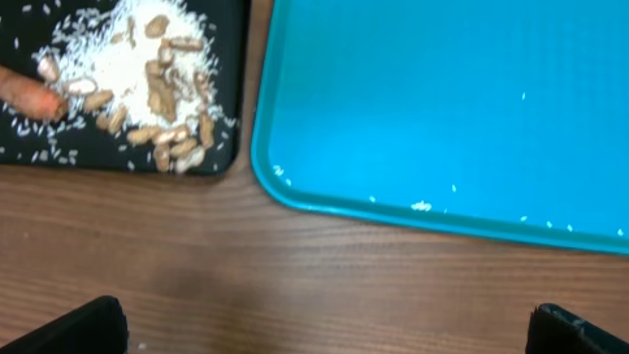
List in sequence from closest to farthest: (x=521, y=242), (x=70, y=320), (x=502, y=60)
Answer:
(x=70, y=320), (x=521, y=242), (x=502, y=60)

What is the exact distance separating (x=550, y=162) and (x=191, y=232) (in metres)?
0.323

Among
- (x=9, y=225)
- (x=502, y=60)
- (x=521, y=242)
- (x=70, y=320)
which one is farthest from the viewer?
(x=502, y=60)

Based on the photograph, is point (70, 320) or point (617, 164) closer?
point (70, 320)

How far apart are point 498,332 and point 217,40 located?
0.347 m

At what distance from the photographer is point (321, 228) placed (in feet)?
1.158

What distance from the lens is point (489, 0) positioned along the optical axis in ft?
1.303

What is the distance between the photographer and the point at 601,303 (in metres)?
0.369

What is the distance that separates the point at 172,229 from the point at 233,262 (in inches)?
2.17

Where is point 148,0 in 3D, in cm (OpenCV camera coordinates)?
(-14.1, -15.0, 36.0)

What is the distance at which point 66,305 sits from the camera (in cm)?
32.6

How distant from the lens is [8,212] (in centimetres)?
33.0

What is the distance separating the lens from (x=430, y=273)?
357 mm

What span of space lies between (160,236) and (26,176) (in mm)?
114

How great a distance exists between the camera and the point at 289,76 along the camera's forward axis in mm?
365

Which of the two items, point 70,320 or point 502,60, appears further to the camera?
point 502,60

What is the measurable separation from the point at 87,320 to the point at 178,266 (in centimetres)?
26.6

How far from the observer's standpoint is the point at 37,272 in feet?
1.070

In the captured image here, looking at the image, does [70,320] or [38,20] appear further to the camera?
[38,20]

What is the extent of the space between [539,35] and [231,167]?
317 millimetres

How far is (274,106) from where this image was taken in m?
0.359

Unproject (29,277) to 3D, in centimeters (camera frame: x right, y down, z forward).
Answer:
(-21.6, 7.6, 32.5)

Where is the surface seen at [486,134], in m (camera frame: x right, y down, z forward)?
(0.156, -0.038, 0.377)
